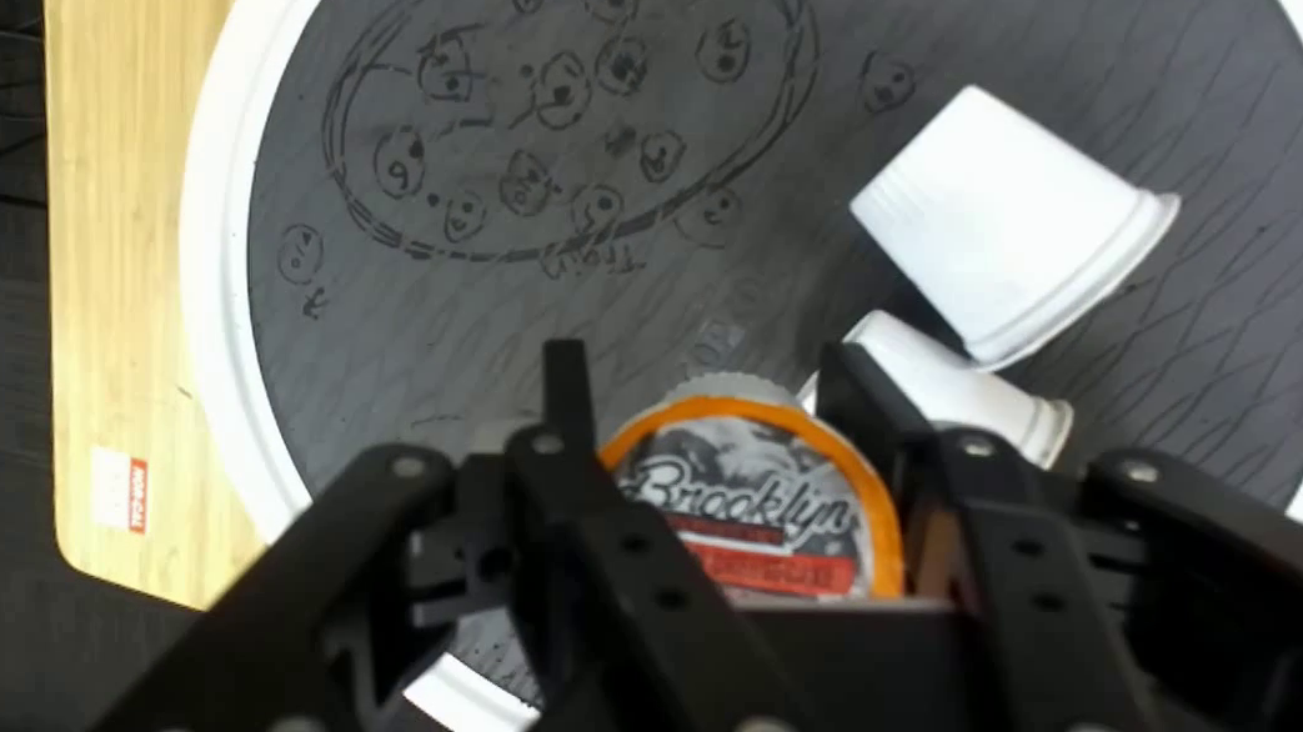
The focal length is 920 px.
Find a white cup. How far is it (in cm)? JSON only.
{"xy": [1013, 227], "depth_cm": 17.6}
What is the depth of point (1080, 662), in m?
0.077
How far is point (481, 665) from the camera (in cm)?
28.3
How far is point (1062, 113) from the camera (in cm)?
20.3
